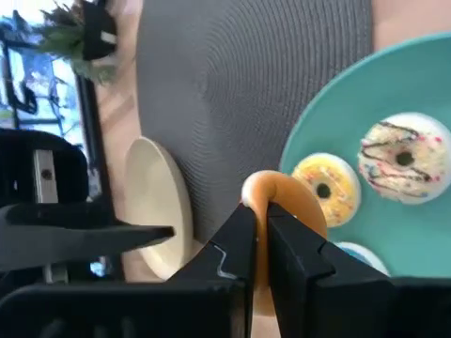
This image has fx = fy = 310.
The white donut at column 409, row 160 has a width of 4.5 centimetres.
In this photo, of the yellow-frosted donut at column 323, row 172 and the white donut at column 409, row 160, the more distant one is the yellow-frosted donut.
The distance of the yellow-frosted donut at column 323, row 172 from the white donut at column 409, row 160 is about 5.1 centimetres.
